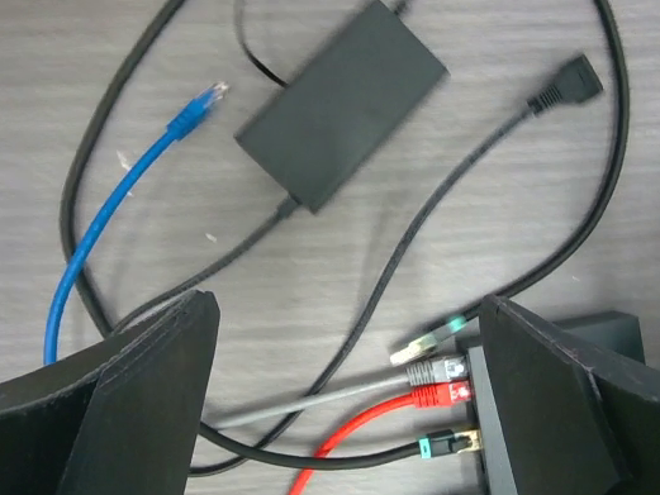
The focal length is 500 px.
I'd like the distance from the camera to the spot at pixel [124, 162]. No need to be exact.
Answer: 297 millimeters
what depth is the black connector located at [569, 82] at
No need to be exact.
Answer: 280 millimeters
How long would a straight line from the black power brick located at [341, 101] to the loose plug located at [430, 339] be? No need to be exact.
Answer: 145 millimeters
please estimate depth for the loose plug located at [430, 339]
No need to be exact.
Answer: 293 millimeters
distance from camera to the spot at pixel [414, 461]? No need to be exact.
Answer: 294 millimeters
